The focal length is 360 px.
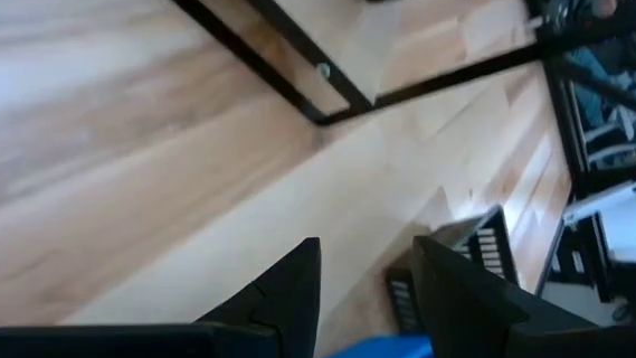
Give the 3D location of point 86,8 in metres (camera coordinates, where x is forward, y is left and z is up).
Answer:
(0.151, 0.094, 0.069)

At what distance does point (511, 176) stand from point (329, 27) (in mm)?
368

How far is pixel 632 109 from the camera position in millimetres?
571

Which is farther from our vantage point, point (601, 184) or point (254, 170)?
point (601, 184)

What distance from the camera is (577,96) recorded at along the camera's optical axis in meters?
0.64

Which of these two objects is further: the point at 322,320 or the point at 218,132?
the point at 322,320

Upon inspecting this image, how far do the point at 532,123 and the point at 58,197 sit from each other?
0.59m

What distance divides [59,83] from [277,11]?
0.301ft

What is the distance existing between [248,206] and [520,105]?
47.2 cm

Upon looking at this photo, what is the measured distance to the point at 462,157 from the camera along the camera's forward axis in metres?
0.36

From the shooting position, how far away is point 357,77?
194 mm

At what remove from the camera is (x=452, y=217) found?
335 mm

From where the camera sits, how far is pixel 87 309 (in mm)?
138

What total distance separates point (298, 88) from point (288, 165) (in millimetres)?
49

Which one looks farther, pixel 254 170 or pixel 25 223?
pixel 254 170

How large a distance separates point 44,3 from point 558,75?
722mm

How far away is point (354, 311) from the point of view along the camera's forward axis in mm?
233

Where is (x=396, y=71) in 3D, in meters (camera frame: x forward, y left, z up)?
(0.300, -0.065, 0.089)

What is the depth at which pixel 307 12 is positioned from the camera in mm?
174

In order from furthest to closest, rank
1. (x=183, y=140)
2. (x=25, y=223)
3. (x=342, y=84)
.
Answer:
(x=342, y=84) → (x=183, y=140) → (x=25, y=223)

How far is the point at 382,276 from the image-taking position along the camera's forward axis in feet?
0.84

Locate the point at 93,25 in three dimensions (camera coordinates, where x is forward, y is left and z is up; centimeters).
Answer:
(15.2, 9.1, 6.3)

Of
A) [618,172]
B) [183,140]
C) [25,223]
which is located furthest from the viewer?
[618,172]
